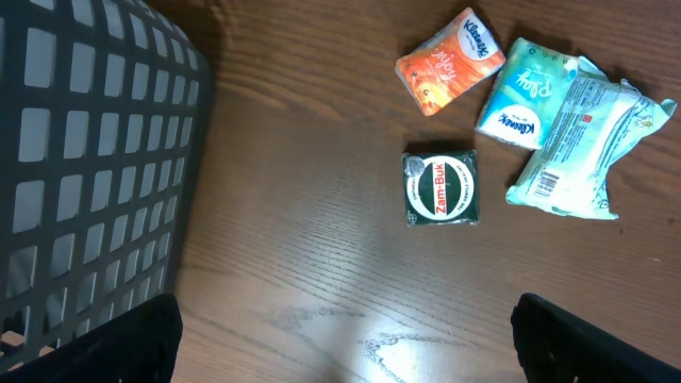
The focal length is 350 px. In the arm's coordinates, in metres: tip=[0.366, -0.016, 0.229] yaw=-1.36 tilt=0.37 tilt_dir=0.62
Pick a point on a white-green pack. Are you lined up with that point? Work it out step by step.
White-green pack: pixel (609, 116)
Where the gripper would land: (380, 197)
Gap right in the picture: about 0.169 m
Gap up in the picture: about 0.071 m
Picture right, in the arm's axes = (cos(yaw), sin(yaw)) = (cos(-1.36), sin(-1.36)) = (0.209, -0.978)
Picture up, in the arm's axes = (-sin(yaw), cos(yaw)) = (0.978, 0.209)
Move = gap right * picture right + gap up * picture up = 0.169 * (0.209, -0.978) + 0.071 * (0.978, 0.209) = (0.105, -0.150) m
Goal = tip + move = (0.366, -0.016) + (0.105, -0.150) = (0.471, -0.166) m
Distance to move = sqrt(0.105^2 + (-0.150)^2) = 0.183 m
Lined up (within 0.02 m)? 0.183 >= 0.02, so no
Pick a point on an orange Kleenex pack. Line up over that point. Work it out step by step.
Orange Kleenex pack: pixel (460, 57)
Where the gripper would land: (380, 197)
Gap right in the picture: about 0.062 m
Gap up in the picture: about 0.117 m
Picture right, in the arm's axes = (cos(yaw), sin(yaw)) = (cos(-1.36), sin(-1.36)) = (0.209, -0.978)
Picture up, in the arm's axes = (-sin(yaw), cos(yaw)) = (0.978, 0.209)
Move = gap right * picture right + gap up * picture up = 0.062 * (0.209, -0.978) + 0.117 * (0.978, 0.209) = (0.127, -0.036) m
Goal = tip + move = (0.366, -0.016) + (0.127, -0.036) = (0.493, -0.052) m
Distance to move = sqrt(0.127^2 + (-0.036)^2) = 0.132 m
Lined up before the move (within 0.02 m)? 0.132 >= 0.02, so no
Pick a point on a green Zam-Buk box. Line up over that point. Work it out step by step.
Green Zam-Buk box: pixel (441, 175)
Where the gripper would land: (380, 197)
Gap right in the picture: about 0.052 m
Gap up in the picture: about 0.025 m
Picture right, in the arm's axes = (cos(yaw), sin(yaw)) = (cos(-1.36), sin(-1.36)) = (0.209, -0.978)
Picture up, in the arm's axes = (-sin(yaw), cos(yaw)) = (0.978, 0.209)
Move = gap right * picture right + gap up * picture up = 0.052 * (0.209, -0.978) + 0.025 * (0.978, 0.209) = (0.035, -0.046) m
Goal = tip + move = (0.366, -0.016) + (0.035, -0.046) = (0.401, -0.062) m
Distance to move = sqrt(0.035^2 + (-0.046)^2) = 0.058 m
Lined up before the move (within 0.02 m)? 0.058 >= 0.02, so no
